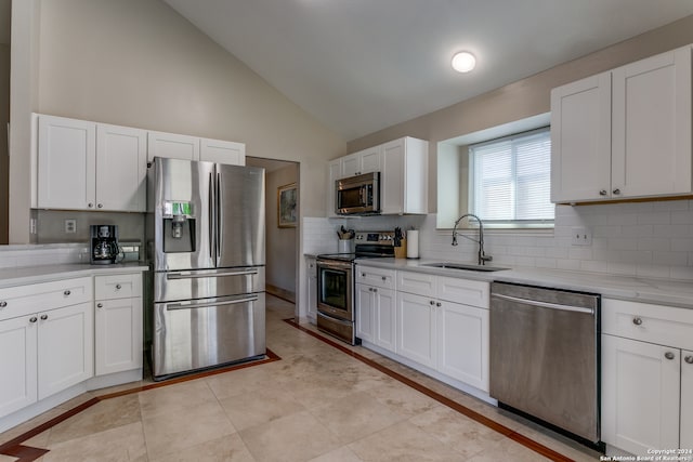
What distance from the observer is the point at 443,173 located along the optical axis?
12.1 feet

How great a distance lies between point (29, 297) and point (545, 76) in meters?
3.97

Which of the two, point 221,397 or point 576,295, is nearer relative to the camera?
point 576,295

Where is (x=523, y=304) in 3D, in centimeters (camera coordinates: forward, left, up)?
(217, -110, -46)

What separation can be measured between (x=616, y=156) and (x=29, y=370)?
3830mm

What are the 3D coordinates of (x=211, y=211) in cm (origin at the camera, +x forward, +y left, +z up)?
(302, 117, 17)

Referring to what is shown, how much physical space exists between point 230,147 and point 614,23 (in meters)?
3.35

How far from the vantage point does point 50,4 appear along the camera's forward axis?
10.1 feet

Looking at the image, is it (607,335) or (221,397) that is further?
(221,397)

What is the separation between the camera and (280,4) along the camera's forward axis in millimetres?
3133

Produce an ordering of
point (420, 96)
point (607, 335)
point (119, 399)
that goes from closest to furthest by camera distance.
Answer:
point (607, 335)
point (119, 399)
point (420, 96)

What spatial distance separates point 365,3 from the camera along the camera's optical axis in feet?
9.25

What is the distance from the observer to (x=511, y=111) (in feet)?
9.84

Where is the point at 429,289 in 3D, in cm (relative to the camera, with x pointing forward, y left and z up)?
(284, -68, -48)

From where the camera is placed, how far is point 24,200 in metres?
2.77

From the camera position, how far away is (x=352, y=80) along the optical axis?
379cm

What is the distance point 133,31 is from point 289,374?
363cm

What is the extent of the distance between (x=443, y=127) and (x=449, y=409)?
8.59 feet

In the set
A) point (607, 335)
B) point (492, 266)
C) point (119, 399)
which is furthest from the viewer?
point (492, 266)

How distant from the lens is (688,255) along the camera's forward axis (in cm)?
209

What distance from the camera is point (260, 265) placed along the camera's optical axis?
3303 mm

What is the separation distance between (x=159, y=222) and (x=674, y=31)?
3.75 meters

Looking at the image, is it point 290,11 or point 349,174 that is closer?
point 290,11
